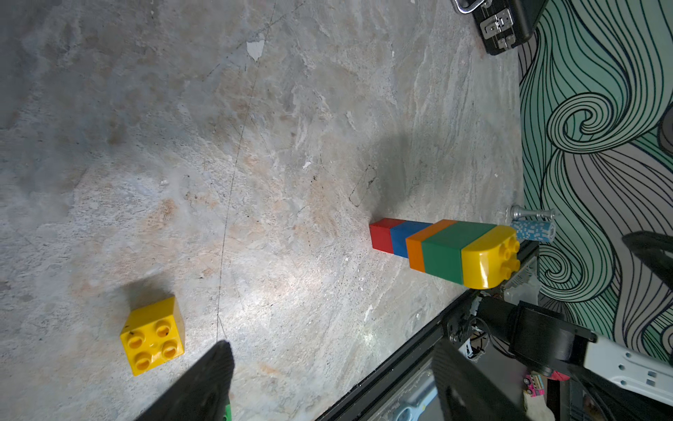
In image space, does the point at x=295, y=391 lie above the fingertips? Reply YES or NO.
NO.
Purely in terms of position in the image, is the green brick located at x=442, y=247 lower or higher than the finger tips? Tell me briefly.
In the image, the green brick located at x=442, y=247 appears higher than the finger tips.
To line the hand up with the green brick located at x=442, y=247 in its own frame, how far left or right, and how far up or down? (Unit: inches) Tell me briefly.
Move 3.9 inches right and 1.2 inches down.
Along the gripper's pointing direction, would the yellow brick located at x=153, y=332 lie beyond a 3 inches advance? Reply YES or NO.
NO.
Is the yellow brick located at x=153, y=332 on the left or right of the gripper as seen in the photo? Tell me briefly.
Left for the yellow brick located at x=153, y=332.
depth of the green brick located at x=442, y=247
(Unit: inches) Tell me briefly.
Close to 8.2 inches.
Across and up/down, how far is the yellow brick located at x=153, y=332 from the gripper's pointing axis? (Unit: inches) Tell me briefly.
Go 5.1 inches left and 2.4 inches down.
